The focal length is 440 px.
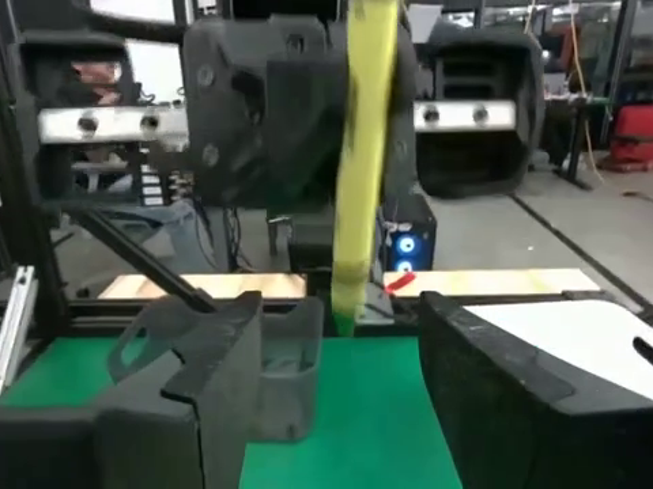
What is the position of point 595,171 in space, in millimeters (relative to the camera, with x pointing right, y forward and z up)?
(2657, 4499, 721)

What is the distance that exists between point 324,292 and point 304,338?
60 mm

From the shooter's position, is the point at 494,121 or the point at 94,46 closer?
the point at 94,46

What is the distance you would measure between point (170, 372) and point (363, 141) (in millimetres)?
59

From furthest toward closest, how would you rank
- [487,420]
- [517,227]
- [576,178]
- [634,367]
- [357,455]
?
1. [576,178]
2. [517,227]
3. [634,367]
4. [357,455]
5. [487,420]

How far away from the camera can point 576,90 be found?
14.126 feet

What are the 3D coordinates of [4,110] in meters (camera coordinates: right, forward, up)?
(-0.352, 0.466, 0.147)

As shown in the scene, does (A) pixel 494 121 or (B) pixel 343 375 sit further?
(B) pixel 343 375

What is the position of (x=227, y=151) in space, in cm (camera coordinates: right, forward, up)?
(-3.1, 13.9, 2.9)

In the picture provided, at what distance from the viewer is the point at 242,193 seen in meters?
0.14

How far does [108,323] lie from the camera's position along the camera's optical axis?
0.59m

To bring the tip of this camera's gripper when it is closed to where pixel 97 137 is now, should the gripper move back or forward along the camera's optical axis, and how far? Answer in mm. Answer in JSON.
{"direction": "forward", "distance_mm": 36}

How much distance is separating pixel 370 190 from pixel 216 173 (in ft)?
0.20

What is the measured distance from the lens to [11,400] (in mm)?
470

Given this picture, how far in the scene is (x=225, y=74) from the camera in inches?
5.31

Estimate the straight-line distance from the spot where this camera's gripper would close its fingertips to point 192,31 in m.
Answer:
0.10

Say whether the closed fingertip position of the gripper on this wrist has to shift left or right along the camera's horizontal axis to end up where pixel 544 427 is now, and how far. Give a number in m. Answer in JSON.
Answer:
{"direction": "right", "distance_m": 0.025}

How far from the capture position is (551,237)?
9.893ft

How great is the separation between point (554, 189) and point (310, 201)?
448.5 centimetres

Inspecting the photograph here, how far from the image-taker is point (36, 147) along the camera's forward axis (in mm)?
139

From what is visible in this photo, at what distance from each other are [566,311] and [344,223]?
0.45 meters

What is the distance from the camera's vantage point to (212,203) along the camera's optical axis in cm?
14.1

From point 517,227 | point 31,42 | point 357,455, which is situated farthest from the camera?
point 517,227

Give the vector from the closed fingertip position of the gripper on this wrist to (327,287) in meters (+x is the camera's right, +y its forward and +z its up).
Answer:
(-0.005, 0.427, -0.033)

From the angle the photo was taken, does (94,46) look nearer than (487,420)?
No

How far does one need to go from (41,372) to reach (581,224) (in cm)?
348.1

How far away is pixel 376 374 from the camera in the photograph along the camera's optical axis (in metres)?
0.50
